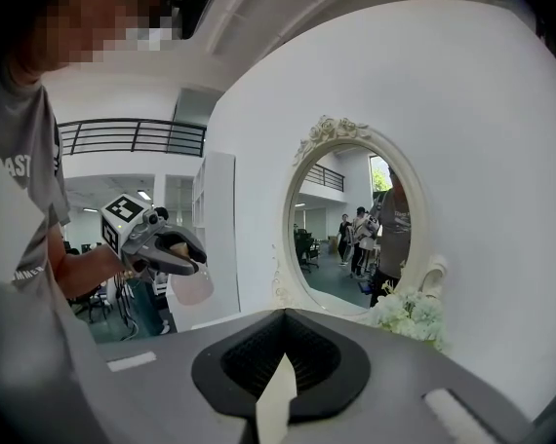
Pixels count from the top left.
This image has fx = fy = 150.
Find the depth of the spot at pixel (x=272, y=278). I'd estimate 75.5 centimeters.
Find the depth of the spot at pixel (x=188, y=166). I'd estimate 288.1 centimeters.
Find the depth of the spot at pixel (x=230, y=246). I'd estimate 125.7 centimeters.
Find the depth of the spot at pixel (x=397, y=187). I'd estimate 29.8 centimeters.
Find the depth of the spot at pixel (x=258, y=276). I'd estimate 91.0 centimeters.
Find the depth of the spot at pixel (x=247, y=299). I'd estimate 109.9 centimeters.
